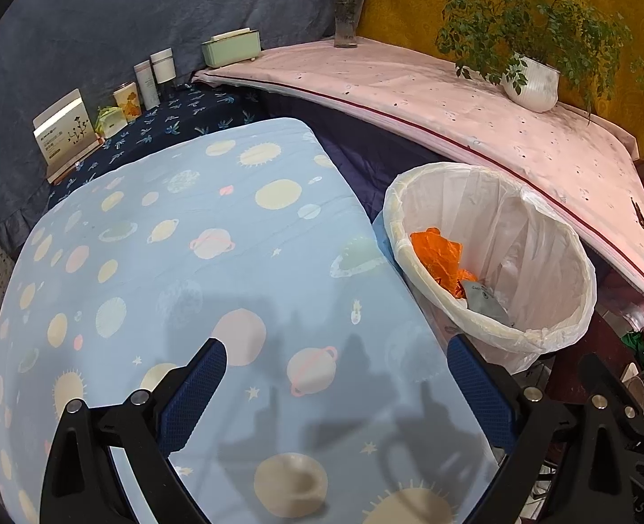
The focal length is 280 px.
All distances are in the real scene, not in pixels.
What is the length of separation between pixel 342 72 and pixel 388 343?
2.072ft

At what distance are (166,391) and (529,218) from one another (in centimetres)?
39.4

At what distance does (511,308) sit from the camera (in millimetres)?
340

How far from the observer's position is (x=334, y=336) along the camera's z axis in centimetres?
20.1

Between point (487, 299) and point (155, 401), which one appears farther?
point (487, 299)

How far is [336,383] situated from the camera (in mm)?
179

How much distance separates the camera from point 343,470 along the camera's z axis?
14.0 centimetres

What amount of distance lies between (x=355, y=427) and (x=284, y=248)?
0.544ft

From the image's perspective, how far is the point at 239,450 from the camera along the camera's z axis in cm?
15.0

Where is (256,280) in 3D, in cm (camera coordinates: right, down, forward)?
(-5.7, 1.6, 23.5)

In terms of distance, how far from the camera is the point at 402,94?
1.402ft

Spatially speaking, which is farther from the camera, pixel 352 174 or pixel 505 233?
pixel 352 174

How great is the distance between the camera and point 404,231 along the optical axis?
0.239 m

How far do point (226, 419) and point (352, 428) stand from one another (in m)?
0.088

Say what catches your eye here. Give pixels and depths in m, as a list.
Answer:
- blue planet-print table (177,280): 0.240 m

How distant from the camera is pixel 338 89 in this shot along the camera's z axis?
43.4 centimetres

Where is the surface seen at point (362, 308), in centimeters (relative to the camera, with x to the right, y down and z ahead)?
(3.2, 3.7, 21.3)

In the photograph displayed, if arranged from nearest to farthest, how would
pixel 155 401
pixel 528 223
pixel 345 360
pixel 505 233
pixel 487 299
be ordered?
pixel 155 401 → pixel 345 360 → pixel 528 223 → pixel 505 233 → pixel 487 299
